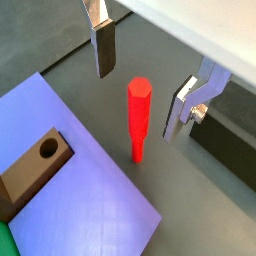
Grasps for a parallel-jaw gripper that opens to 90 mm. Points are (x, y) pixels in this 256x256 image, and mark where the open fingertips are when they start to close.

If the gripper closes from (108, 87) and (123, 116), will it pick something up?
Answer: No

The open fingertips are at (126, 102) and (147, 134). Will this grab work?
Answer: Yes

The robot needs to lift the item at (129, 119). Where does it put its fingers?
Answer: [[117, 114], [159, 117]]

